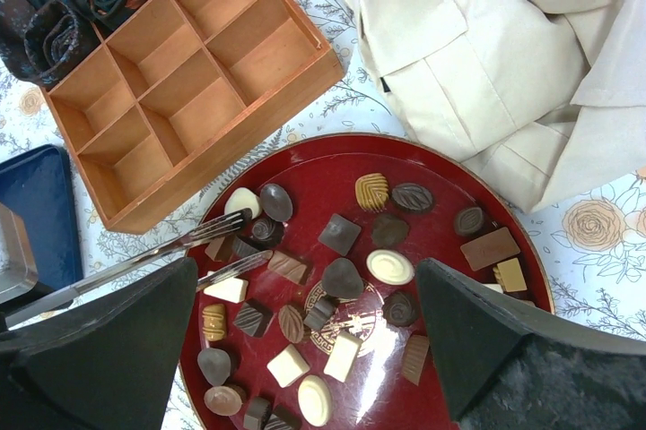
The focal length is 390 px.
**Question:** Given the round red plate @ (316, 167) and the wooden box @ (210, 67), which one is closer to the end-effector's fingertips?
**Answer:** the round red plate

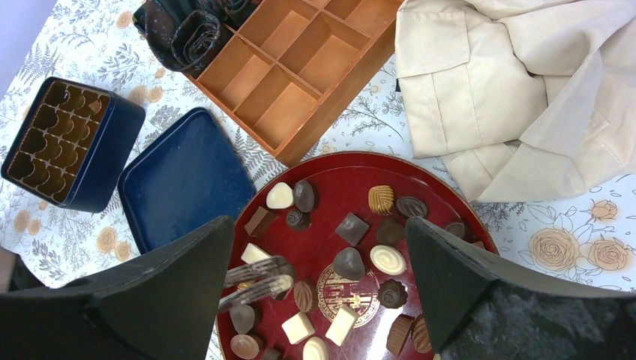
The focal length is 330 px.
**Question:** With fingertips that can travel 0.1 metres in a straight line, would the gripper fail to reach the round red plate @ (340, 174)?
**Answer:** yes

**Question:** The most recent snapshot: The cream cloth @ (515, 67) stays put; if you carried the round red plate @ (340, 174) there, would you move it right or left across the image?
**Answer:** right

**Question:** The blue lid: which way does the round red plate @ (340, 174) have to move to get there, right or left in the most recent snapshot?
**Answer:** left

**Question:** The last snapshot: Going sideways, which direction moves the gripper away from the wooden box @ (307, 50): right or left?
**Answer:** right

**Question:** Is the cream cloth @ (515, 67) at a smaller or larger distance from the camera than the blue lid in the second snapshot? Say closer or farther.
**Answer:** closer

